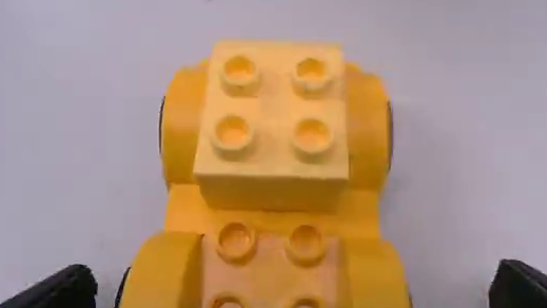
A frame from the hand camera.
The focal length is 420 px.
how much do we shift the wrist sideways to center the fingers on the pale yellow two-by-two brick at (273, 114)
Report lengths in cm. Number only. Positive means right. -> -0.5
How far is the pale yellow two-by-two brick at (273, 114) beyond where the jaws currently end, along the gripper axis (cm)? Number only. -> 1.4
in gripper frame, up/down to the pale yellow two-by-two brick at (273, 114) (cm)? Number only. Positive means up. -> 3.7
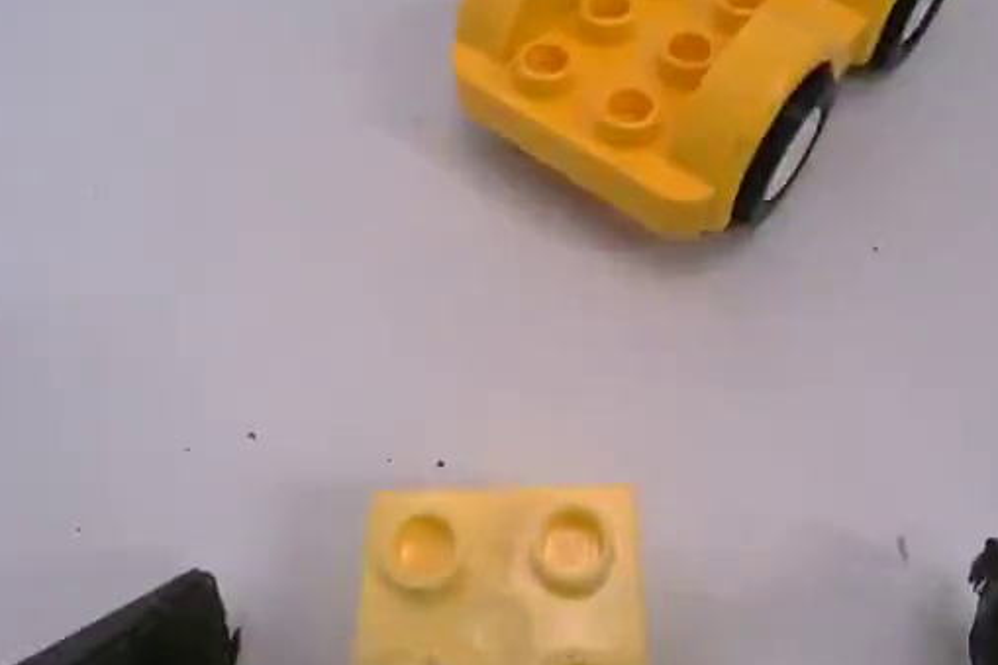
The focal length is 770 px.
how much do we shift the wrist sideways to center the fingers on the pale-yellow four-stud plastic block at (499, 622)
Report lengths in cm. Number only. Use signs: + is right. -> -1.1
